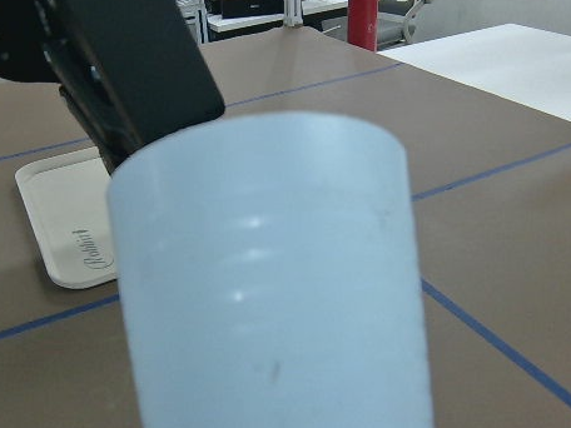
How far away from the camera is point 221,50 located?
123.3 centimetres

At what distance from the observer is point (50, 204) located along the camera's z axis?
2.211 feet

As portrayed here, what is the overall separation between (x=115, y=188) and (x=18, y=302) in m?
0.440

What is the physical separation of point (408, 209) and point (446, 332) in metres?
0.348

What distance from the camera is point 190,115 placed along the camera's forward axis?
0.181 m

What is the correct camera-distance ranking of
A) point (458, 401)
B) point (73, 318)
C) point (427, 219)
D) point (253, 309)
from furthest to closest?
point (427, 219), point (73, 318), point (458, 401), point (253, 309)

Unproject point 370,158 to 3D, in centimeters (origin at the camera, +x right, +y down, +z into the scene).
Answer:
(1.9, -1.3, 13.4)

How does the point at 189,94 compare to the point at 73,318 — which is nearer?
the point at 189,94

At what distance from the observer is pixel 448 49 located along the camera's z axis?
1507 mm

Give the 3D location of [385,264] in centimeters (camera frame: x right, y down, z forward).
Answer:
(2.3, 1.2, 13.4)

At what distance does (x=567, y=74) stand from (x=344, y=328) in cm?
135.4

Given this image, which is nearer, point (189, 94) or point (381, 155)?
point (381, 155)

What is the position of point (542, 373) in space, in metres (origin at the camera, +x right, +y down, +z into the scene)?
(0.184, 0.115, 0.428)

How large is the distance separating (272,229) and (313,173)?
0.051 feet

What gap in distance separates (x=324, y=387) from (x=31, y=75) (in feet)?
0.621

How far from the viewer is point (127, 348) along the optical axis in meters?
0.464

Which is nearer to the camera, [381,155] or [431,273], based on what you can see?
[381,155]

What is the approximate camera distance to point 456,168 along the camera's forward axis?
0.710 m

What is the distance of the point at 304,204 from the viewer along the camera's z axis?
12.5cm

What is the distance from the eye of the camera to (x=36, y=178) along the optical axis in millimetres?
736

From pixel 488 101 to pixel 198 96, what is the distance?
2.601ft

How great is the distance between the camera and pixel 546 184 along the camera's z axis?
0.666m

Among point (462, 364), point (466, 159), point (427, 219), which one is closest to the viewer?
point (462, 364)
